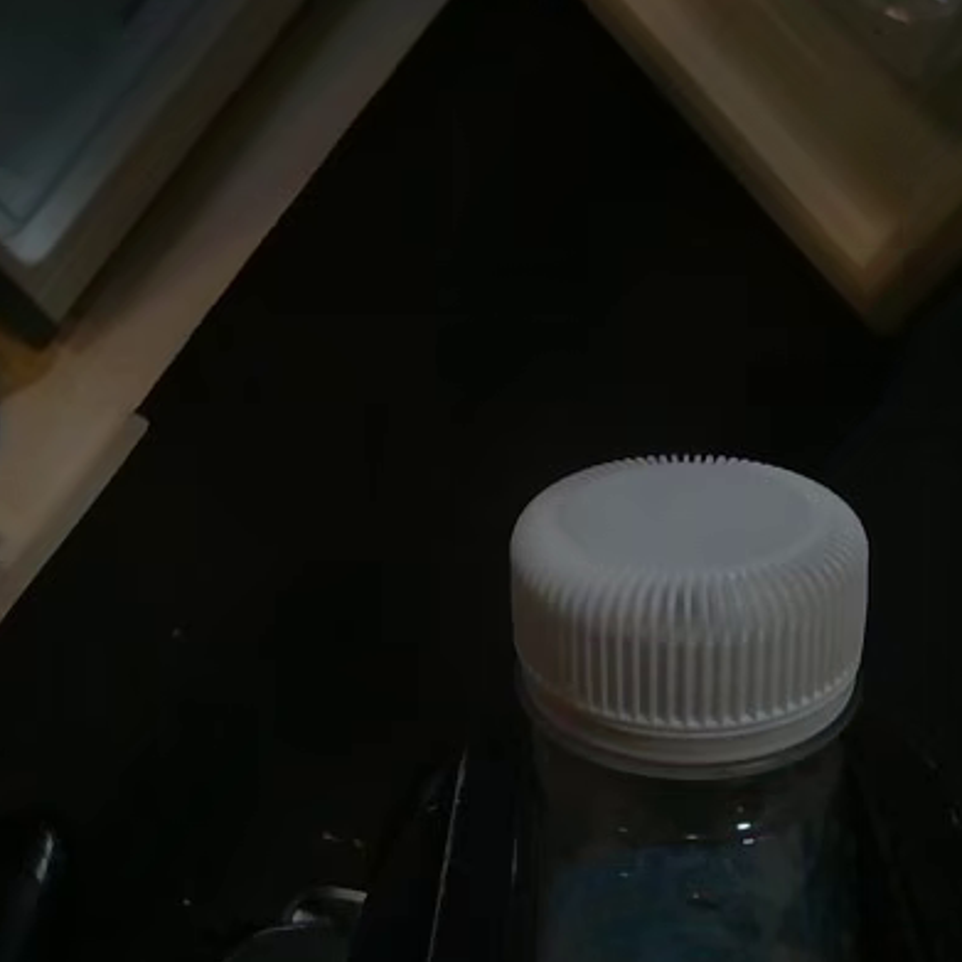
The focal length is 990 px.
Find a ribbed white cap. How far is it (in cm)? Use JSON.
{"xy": [695, 604], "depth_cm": 6.8}
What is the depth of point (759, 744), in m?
0.07
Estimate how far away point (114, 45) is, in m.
0.52
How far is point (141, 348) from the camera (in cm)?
56.6
